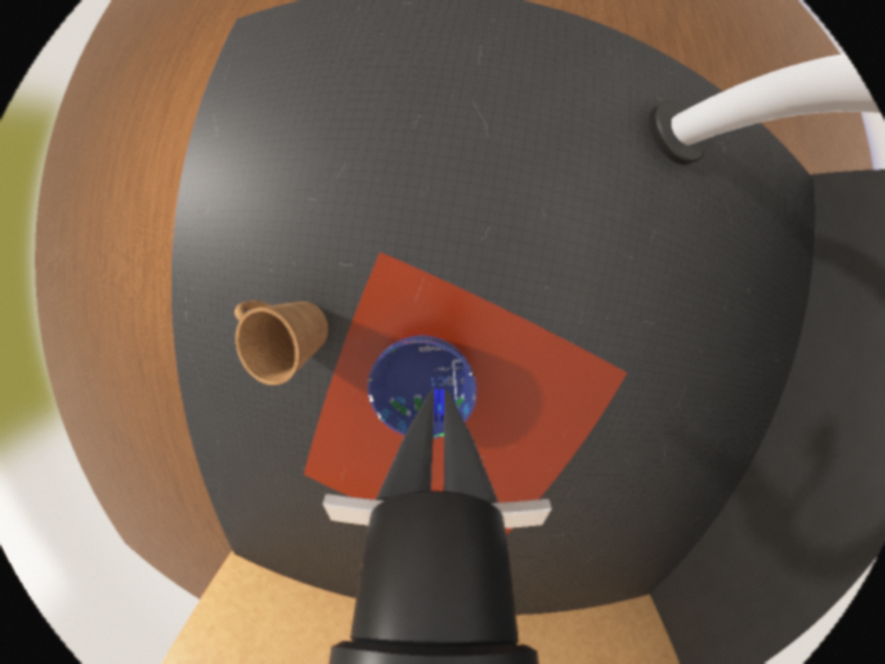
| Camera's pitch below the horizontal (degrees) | 76° |
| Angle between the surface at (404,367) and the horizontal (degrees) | 0° |
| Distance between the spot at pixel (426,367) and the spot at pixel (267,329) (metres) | 0.192 m |
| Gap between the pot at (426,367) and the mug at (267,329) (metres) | 0.067 m |
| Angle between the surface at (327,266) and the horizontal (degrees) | 0° |
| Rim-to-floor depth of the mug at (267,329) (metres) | 0.085 m |
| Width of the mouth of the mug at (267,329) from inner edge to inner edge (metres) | 0.072 m |
